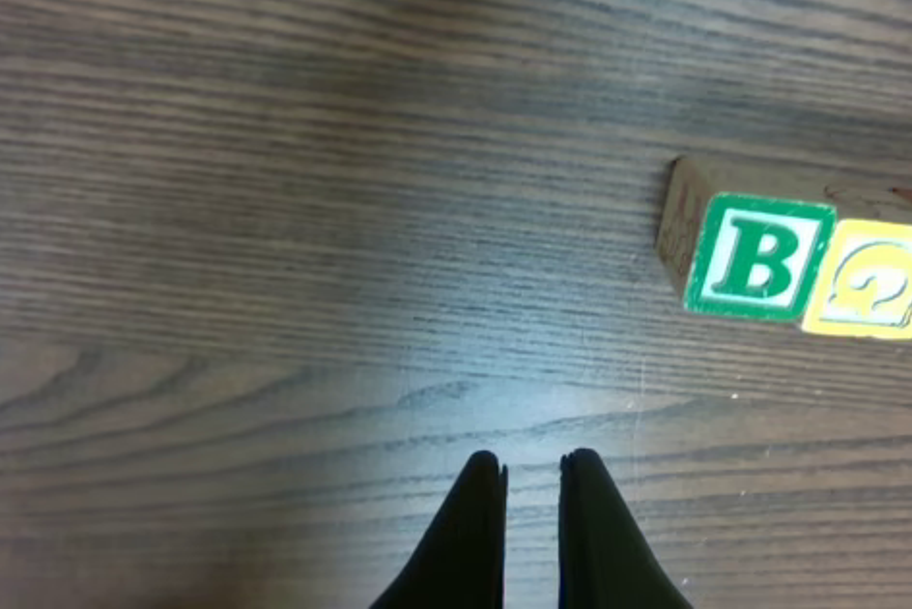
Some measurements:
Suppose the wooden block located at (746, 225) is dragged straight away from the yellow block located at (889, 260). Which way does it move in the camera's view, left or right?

Left

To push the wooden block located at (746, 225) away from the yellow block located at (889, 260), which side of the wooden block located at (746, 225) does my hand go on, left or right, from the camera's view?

Right

